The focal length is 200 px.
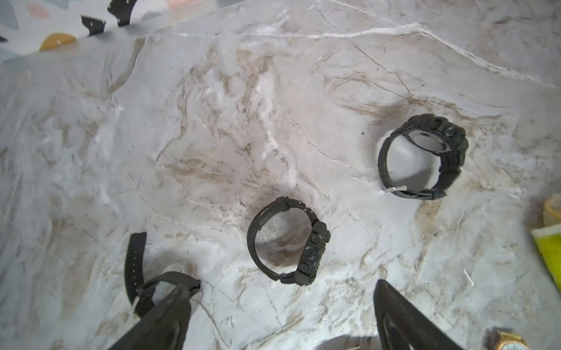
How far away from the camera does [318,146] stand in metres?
0.232

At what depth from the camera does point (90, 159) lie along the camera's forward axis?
0.234m

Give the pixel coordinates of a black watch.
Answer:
(288, 242)

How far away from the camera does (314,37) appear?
259mm

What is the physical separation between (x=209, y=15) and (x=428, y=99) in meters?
0.305

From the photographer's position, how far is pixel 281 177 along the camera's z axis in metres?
0.226

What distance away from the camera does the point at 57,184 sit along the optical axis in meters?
0.229

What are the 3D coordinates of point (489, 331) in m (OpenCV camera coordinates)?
(0.212, 0.140, 0.195)

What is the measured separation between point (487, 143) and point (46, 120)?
53.4cm

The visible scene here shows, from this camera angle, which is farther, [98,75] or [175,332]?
[98,75]

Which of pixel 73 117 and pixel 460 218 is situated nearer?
pixel 460 218

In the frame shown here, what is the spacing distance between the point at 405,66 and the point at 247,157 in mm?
226

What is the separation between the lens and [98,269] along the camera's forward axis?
211mm

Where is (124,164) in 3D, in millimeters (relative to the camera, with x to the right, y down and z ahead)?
(-180, -20, 232)

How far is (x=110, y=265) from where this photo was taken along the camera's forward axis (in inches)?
8.33

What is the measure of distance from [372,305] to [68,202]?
1.152ft

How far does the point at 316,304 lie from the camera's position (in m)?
0.202

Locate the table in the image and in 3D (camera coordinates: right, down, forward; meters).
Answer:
(212,121), at (-0.078, -0.069, 0.240)

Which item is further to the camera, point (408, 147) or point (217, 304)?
point (408, 147)
